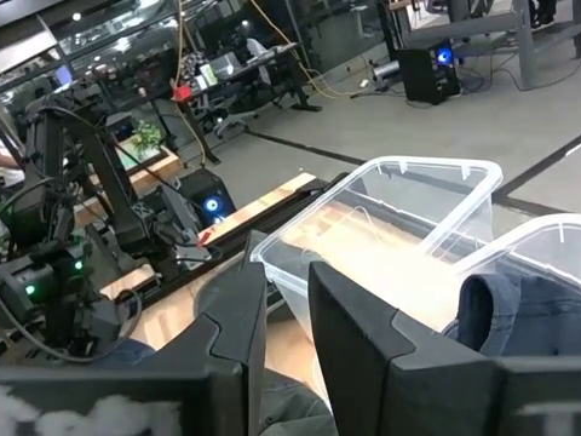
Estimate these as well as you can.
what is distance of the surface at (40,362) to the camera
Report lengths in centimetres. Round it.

about 48 centimetres

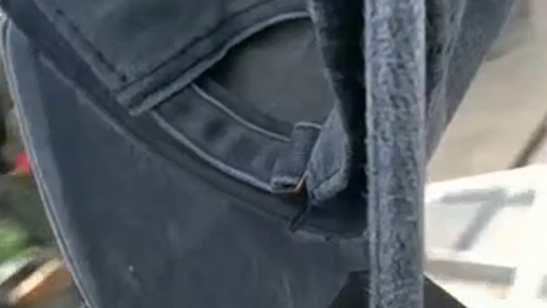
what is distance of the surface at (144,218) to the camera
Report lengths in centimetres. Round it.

about 17 centimetres

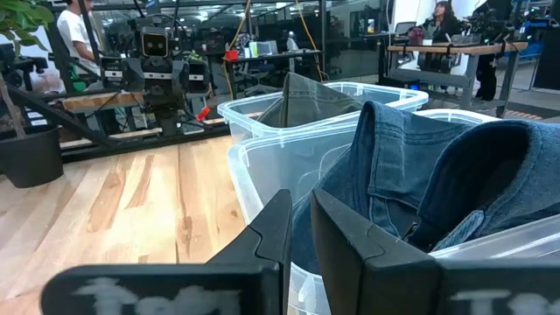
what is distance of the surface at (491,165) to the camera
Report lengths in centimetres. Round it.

about 15 centimetres

